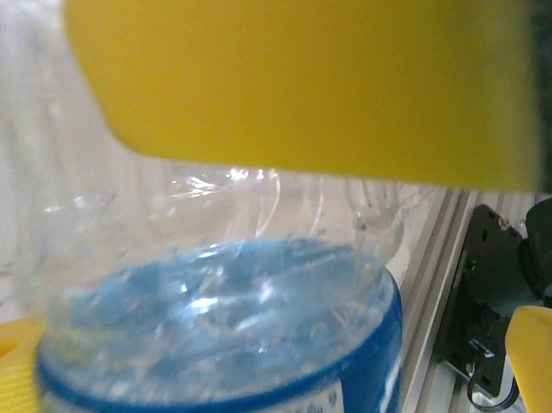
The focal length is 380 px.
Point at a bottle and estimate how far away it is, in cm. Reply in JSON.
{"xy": [216, 255], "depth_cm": 27.6}
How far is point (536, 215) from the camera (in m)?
0.302
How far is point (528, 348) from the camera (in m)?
0.087
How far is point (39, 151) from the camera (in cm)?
25.2
